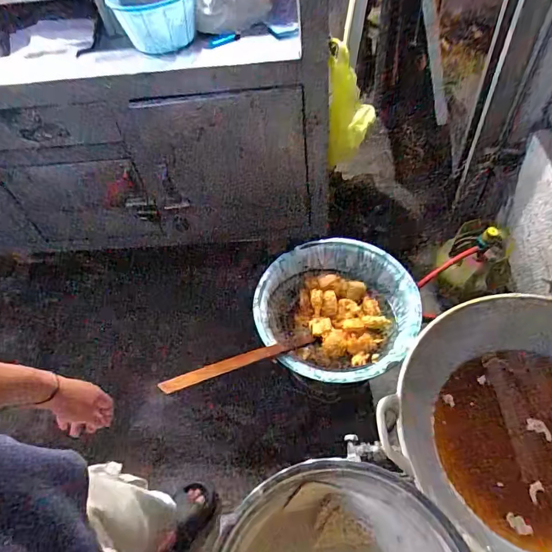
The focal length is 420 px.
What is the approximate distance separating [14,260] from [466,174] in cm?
166.0

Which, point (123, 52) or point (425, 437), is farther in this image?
point (123, 52)

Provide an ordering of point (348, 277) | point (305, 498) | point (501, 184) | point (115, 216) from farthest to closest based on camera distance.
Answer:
point (501, 184)
point (115, 216)
point (348, 277)
point (305, 498)

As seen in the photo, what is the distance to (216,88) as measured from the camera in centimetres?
102.4

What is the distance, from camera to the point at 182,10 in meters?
0.97

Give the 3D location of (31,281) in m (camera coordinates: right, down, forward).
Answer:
(-0.874, 0.018, 1.519)

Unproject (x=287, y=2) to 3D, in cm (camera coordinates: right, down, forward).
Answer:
(2.8, -63.2, 98.2)

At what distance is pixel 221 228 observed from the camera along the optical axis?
4.783ft

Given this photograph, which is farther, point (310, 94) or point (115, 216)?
point (115, 216)

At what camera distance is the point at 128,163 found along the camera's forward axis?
1192 mm

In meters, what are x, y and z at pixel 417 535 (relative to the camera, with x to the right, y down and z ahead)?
(0.200, 0.364, 0.597)

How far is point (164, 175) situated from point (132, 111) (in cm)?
20.4

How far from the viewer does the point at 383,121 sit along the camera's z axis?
6.985 ft

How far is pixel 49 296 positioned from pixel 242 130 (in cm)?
95.9

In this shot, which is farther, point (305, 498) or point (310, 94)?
point (310, 94)

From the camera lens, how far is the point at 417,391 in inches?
33.51

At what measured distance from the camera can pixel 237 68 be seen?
1.02 metres

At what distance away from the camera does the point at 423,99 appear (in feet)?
6.47

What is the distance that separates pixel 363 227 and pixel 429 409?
105.3 cm

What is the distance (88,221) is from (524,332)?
1253 mm

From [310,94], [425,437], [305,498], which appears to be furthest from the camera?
[310,94]

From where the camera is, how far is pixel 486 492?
760mm

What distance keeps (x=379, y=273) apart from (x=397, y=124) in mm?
1295
